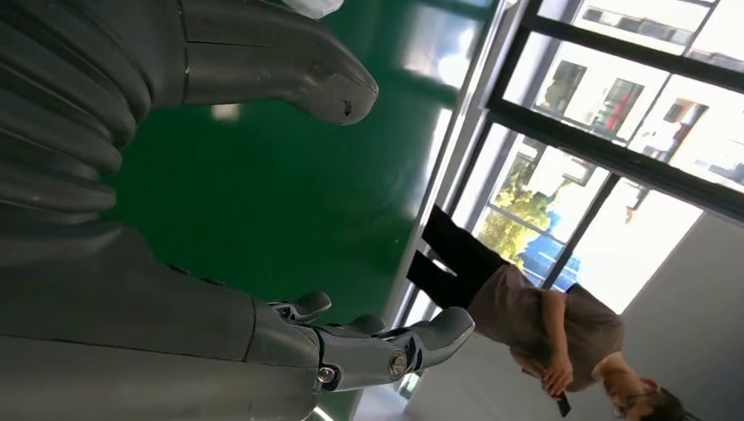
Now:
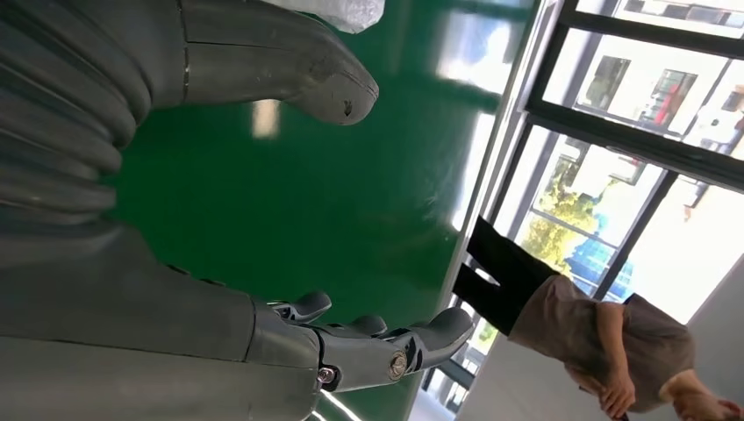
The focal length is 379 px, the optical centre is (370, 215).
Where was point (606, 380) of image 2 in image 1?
[548, 362]
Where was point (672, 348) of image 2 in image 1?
[605, 333]
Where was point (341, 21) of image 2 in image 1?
[308, 7]
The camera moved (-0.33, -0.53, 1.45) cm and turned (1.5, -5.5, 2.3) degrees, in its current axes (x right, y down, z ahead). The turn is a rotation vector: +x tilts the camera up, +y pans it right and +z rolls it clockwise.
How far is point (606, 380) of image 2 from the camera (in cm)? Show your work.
Match in image 1: (548, 362)
Lens distortion: small
Corrected for the turn = (548, 362) rotated by (-1.5, 5.5, -2.3) degrees = (603, 373)
Parallax in y = 373 - 380 = -7 px, too small to triangulate
Depth by eye ≈ 113.3 cm
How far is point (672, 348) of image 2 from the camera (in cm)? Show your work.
Match in image 1: (605, 333)
Lens distortion: small
Corrected for the turn = (605, 333) rotated by (-1.5, 5.5, -2.3) degrees = (666, 342)
Parallax in x = 666 - 672 = -6 px, too small to triangulate
Depth by eye ≈ 113.5 cm
